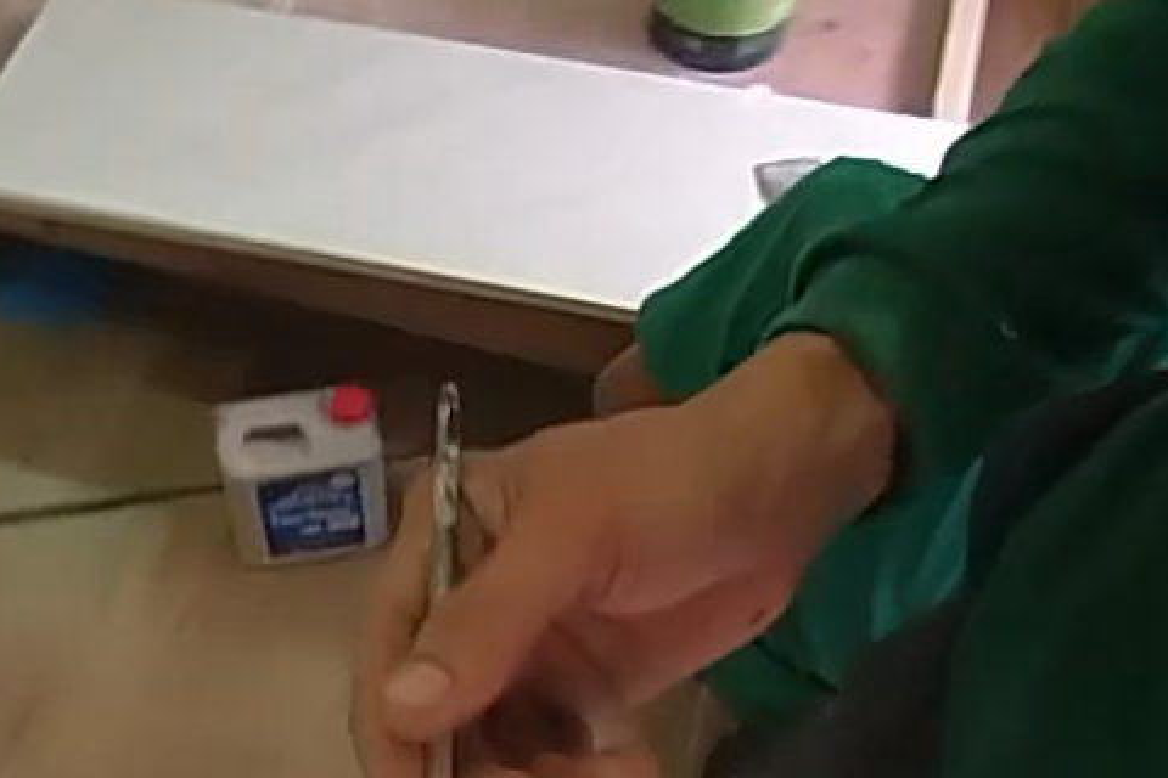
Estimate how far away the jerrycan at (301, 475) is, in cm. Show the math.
Edge pixels: (305, 389), (305, 563)
Actual size ~ 20.0 cm
Size in pixels = 563 - 389 = 174 px
Focal length ~ 1380 px
Depth = focal length * actual size / size in pixels = 1380 * 20.0 / 174 = 158.6 cm
